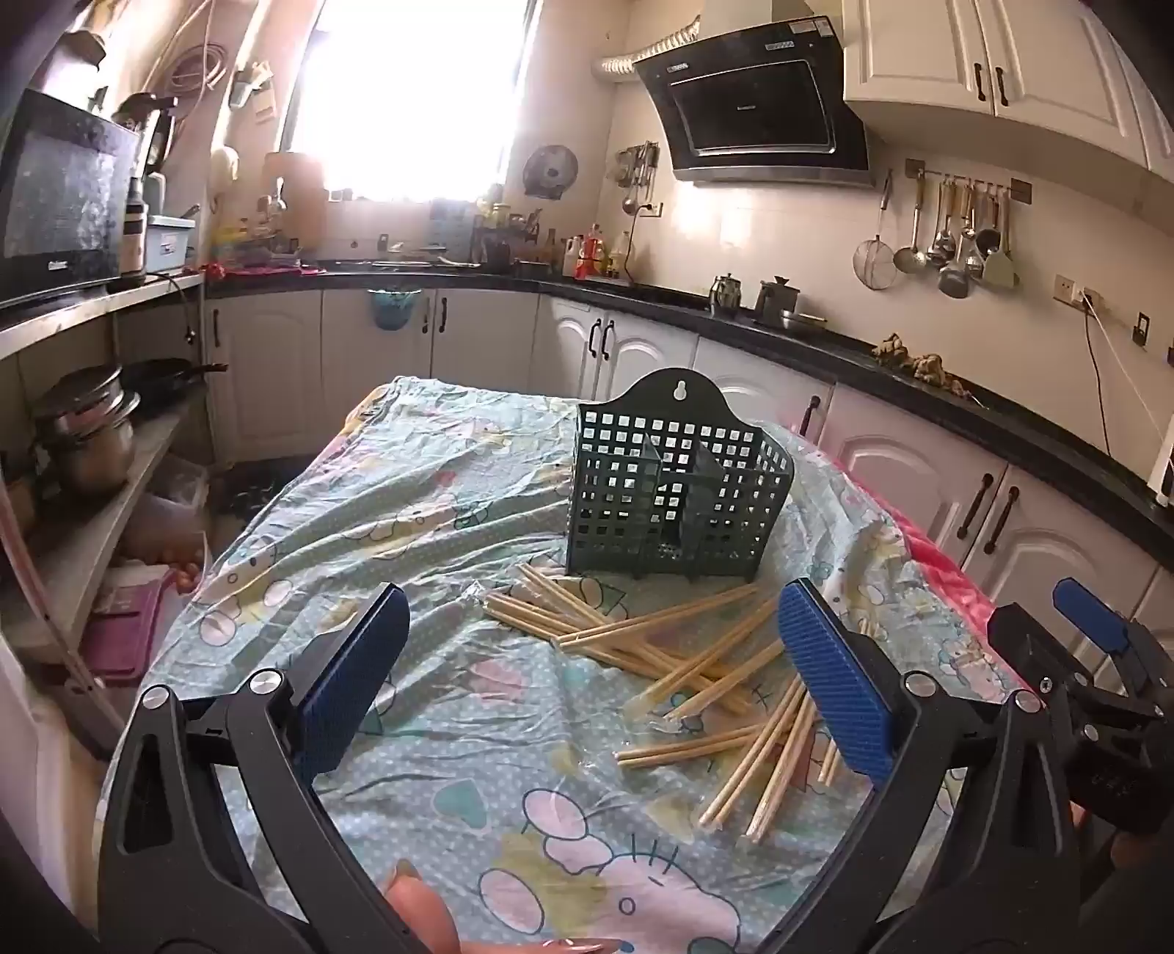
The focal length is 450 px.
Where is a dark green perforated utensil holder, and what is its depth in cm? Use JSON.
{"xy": [682, 488], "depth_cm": 35.5}
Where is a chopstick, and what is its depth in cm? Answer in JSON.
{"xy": [642, 624], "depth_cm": 29.7}
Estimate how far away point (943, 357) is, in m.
0.97
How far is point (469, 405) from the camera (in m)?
0.69
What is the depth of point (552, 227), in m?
2.06
